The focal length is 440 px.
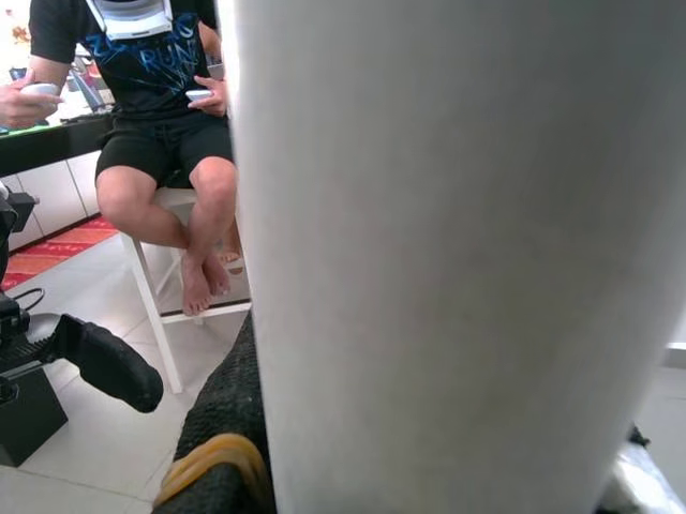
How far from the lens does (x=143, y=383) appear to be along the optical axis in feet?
0.763

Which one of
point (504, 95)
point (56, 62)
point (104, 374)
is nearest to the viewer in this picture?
point (504, 95)

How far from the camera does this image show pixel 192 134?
1.075 meters

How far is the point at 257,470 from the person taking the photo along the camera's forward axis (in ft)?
0.198

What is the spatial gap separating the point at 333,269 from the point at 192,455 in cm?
3.4

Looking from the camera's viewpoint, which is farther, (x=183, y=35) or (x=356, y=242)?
(x=183, y=35)

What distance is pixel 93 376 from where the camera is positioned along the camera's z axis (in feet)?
0.790

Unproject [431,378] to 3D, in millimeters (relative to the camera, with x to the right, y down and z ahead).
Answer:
(10, 15, 51)

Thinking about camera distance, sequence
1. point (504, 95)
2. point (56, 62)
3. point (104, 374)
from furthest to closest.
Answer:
point (56, 62)
point (104, 374)
point (504, 95)

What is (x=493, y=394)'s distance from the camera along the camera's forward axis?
0.166 feet

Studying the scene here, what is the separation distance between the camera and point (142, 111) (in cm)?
105.5

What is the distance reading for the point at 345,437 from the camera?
0.053 m

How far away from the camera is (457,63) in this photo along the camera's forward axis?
0.135 feet

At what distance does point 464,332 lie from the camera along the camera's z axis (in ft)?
0.160

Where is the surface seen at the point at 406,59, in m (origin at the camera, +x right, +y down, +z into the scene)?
(0.006, -0.019, 0.042)

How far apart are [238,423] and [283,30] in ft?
0.173

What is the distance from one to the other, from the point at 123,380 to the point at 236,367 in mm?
198

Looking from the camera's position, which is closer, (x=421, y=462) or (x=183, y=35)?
(x=421, y=462)

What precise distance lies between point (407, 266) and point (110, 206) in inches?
40.77

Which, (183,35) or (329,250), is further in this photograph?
(183,35)

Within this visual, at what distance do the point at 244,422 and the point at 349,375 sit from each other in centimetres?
2.3

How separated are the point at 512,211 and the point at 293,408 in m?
0.036

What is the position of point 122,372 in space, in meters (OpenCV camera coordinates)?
(-0.122, 0.067, 0.237)
